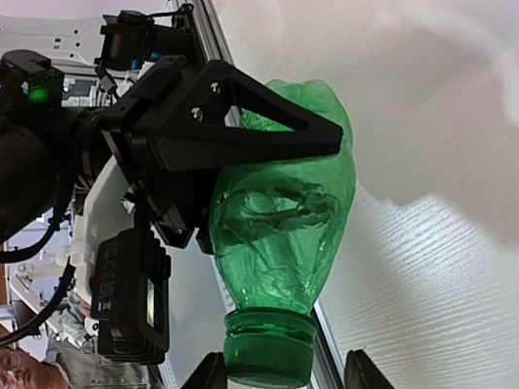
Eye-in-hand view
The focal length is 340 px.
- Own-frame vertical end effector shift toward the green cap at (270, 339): Up
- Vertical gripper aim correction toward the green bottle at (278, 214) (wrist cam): Up
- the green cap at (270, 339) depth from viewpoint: 4 inches
